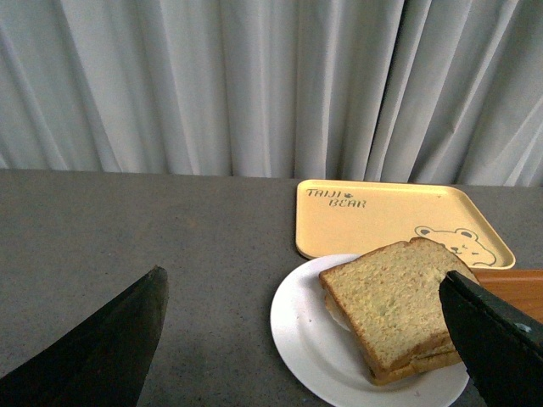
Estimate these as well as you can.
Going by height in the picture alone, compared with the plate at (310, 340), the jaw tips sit higher.
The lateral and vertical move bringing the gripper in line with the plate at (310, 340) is 33 mm right and 230 mm down.
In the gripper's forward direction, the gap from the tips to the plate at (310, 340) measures 162 mm.
